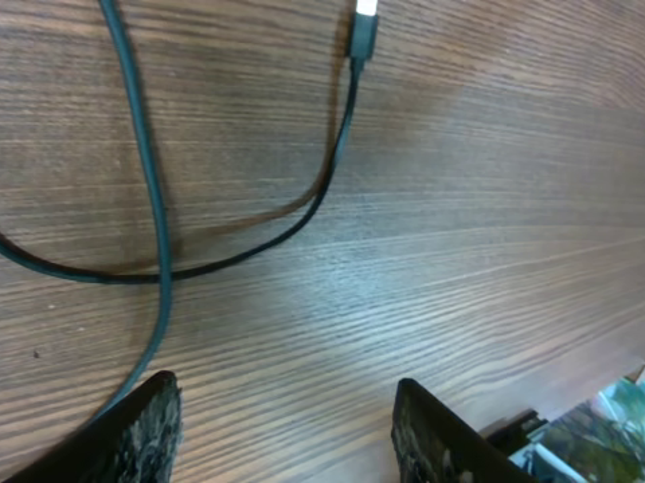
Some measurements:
How much distance separates the camera from point 359,319? Tell me briefly.
10.0 in.
What is the direct line distance between point 274,271 and point 359,319? Tell me briefly.
About 3.0 in apart.
Determine whether point 274,271 is positioned farther from the camera than point 50,329. (yes/no)
yes
How far away does point 45,211 sit from the point where this was shot? Tell me briefly.
Close to 5.2 in.
What's the distance from my viewpoint to point 191,243? Tell me briefly.
Roughly 6.7 in from the viewpoint.
In this photo, does point 36,400 lie less than 4 in from the point the shot was taken from? (yes/no)
no
